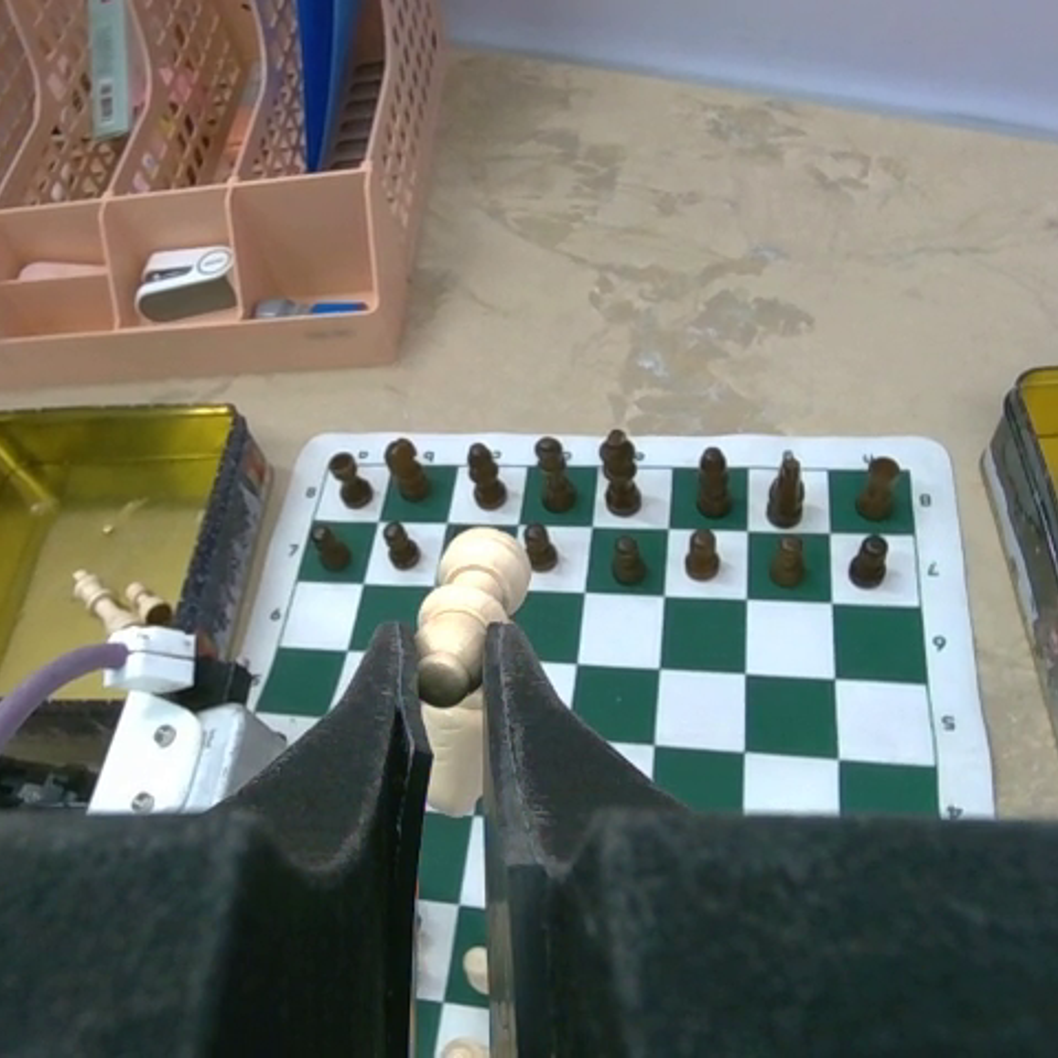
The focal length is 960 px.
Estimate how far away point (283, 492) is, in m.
0.524
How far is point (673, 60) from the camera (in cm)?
66.4
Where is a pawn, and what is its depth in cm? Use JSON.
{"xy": [869, 560], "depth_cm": 41.5}
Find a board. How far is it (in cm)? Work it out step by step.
Location: (779, 695)
Endpoints: (250, 617), (969, 627)
Size in pixels = √((969 - 250)² + (627 - 617)²) = 719 px
True size ≈ 33.2 cm
Depth = focal length × true size / size in pixels = 960 × 33.2 / 719 = 44.3 cm
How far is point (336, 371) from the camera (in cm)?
56.6
